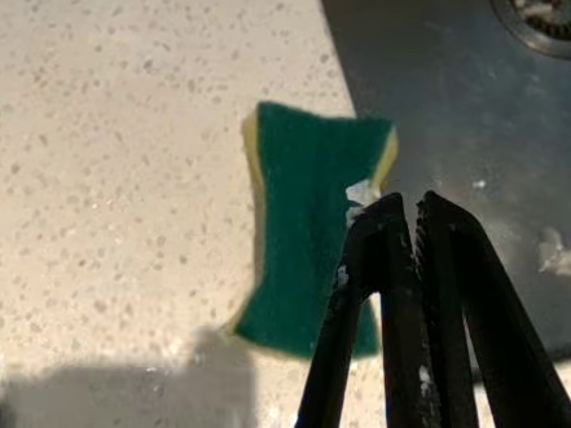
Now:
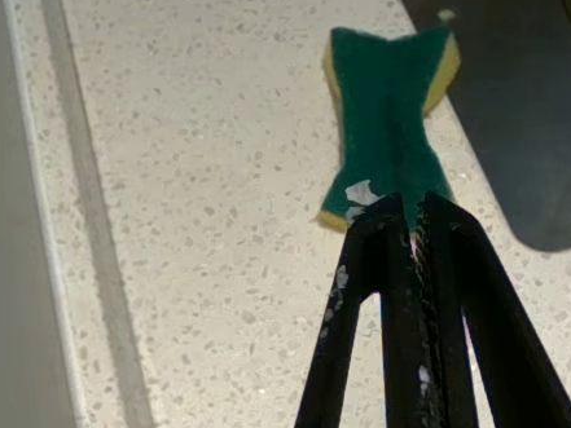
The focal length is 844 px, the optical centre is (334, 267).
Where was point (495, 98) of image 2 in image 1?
[406, 89]
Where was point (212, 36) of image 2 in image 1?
[114, 74]
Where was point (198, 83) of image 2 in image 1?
[94, 136]
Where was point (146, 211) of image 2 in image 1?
[25, 300]
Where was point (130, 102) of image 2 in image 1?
[8, 152]
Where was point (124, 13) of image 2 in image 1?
[5, 26]
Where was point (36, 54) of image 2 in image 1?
out of view
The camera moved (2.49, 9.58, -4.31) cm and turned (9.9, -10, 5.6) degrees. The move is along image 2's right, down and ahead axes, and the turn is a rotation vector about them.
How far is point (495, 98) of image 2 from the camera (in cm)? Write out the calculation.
In image 1: (406, 89)
Lens distortion: small
Corrected for the turn = (406, 89) rotated by (-9.9, 10, -5.6) degrees = (544, 221)
Shift in y = 221 − 98 = 123 px
Pixels from centre = 221 − 267 = -46 px
Depth = (focal length × move down − pixels from centre × move ahead) / shift = (844 × 9.58 − (-46) × (-4.31)) / 123 = (8085.52 − 198.26) / 123 = 7887.26 / 123 = 64.1 cm
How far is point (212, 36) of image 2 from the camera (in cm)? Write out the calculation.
In image 1: (114, 74)
Lens distortion: small
Corrected for the turn = (114, 74) rotated by (-9.9, 10, -5.6) degrees = (259, 241)
Shift in y = 241 − 36 = 205 px
Pixels from centre = 241 − 267 = -26 px
Depth = (focal length × move down − pixels from centre × move ahead) / shift = (844 × 9.58 − (-26) × (-4.31)) / 205 = (8085.52 − 112.06) / 205 = 7973.46 / 205 = 38.9 cm
